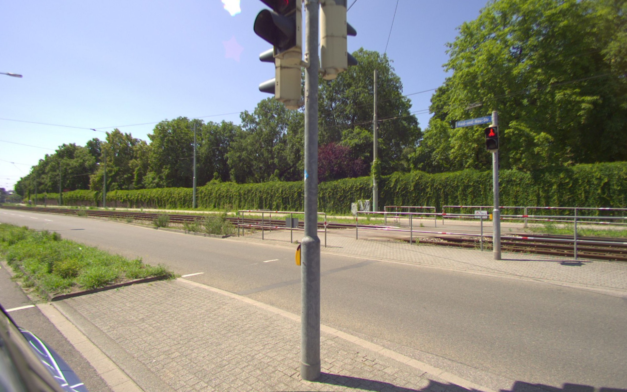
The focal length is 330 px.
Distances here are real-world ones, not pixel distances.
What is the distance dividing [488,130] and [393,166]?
20.4 meters

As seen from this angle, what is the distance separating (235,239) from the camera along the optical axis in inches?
485

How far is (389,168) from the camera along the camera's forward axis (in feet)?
91.4

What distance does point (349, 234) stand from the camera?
1310 centimetres

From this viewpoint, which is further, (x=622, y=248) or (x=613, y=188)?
(x=613, y=188)

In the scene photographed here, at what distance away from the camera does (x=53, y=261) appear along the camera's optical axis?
22.3ft

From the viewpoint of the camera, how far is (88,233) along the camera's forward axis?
15.2 metres

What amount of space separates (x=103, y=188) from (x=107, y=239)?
58.4 meters

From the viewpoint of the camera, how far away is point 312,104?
260 cm

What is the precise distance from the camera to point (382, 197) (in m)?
23.6

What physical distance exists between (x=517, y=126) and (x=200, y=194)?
3280cm

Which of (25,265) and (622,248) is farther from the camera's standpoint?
(622,248)

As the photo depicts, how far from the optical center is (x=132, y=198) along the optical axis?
5228 centimetres

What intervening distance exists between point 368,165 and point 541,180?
1299 cm

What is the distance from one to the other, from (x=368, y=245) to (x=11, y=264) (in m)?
8.84

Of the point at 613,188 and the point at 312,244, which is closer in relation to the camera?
the point at 312,244

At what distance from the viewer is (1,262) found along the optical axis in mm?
7877

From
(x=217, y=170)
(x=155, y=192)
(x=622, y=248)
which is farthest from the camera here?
(x=217, y=170)

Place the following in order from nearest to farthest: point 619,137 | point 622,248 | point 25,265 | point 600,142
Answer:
1. point 25,265
2. point 622,248
3. point 619,137
4. point 600,142

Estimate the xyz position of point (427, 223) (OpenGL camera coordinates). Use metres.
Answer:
(6.68, -1.57, -18.29)

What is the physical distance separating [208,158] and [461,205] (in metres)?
40.6

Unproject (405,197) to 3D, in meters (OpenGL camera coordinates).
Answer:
(6.70, -0.21, -22.58)

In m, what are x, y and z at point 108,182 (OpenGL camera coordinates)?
(-37.89, 2.22, -61.62)
